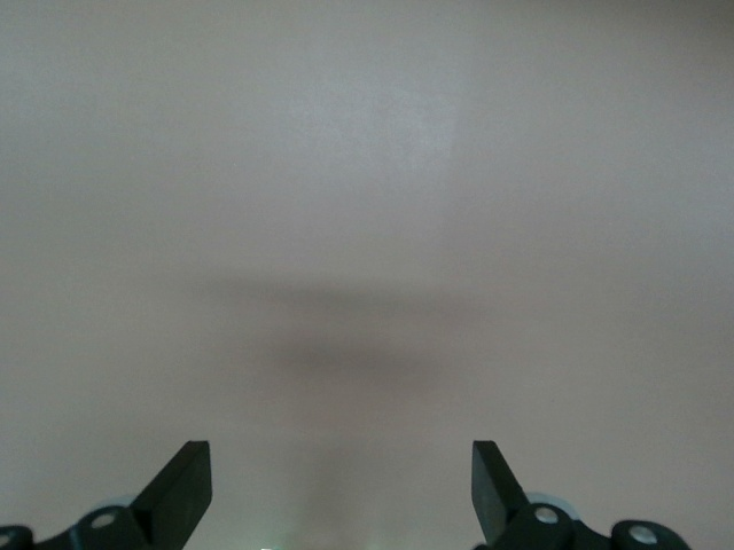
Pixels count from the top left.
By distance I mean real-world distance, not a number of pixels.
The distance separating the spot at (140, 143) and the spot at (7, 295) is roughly 275mm.
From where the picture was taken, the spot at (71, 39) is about 525mm away.
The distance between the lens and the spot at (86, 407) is 618mm.
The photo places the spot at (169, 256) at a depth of 578mm.
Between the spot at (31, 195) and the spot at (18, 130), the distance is 79mm.
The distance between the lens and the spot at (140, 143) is 549mm.
